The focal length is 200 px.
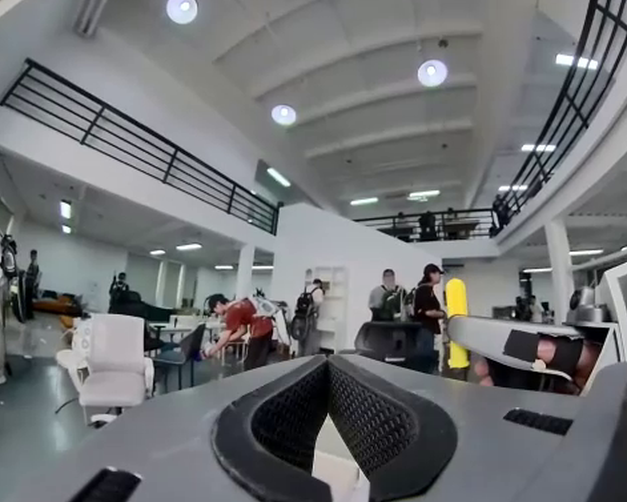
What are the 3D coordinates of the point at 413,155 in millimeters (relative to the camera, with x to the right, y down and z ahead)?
(3246, -3185, 5855)

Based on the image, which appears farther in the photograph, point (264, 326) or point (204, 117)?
point (204, 117)

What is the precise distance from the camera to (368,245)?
13.537ft

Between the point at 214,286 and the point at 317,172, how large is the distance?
596.7cm

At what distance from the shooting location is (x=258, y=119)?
4.810m

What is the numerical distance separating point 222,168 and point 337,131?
3.504 m

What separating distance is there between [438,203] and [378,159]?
150.59 inches

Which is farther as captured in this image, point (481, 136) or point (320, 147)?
point (320, 147)

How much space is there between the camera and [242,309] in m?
1.962

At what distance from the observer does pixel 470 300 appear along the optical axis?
459.9cm

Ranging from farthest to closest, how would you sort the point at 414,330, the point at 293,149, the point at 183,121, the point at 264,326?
the point at 293,149, the point at 183,121, the point at 264,326, the point at 414,330

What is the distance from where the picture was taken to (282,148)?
5724 millimetres

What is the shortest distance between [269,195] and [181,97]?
4.505 meters

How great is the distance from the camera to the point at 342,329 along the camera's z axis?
382.1cm

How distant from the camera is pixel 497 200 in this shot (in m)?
4.231

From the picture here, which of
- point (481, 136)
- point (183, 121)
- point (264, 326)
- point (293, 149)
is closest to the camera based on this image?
point (264, 326)

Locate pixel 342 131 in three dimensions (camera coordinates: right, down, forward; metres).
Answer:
(0.844, -3.583, 5.483)

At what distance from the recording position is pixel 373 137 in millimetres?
5525

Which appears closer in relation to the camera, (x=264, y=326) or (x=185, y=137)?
(x=264, y=326)

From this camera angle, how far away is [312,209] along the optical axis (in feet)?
16.234

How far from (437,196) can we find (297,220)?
634.8 centimetres

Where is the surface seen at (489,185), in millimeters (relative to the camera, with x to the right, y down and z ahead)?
(6379, -2456, 5733)

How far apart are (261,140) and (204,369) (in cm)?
531.3
